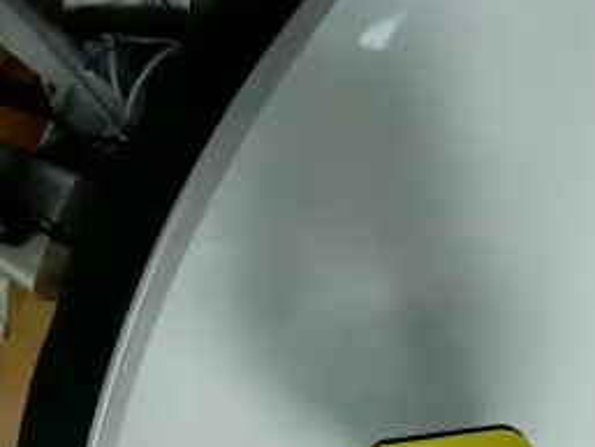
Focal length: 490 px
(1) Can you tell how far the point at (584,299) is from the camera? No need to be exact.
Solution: 16cm
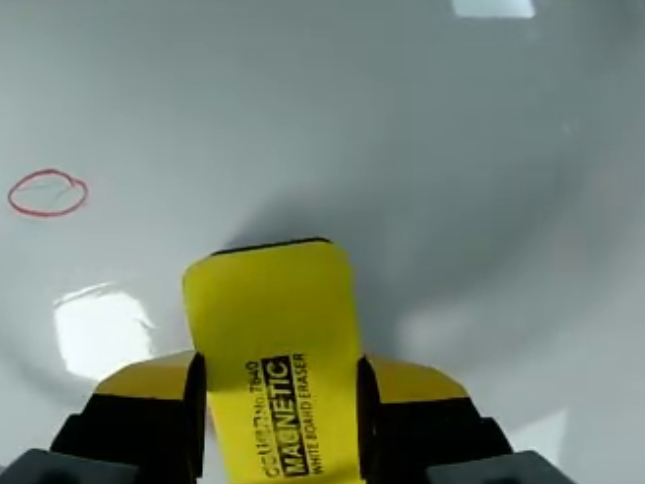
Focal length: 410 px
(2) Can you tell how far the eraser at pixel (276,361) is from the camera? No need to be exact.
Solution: 10cm
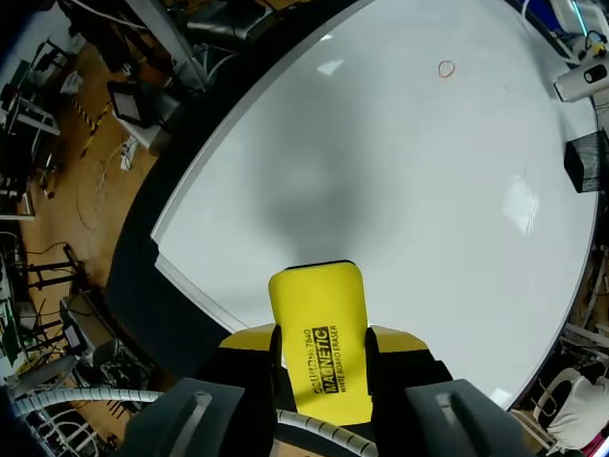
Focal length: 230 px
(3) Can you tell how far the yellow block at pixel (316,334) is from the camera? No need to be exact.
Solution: 10cm
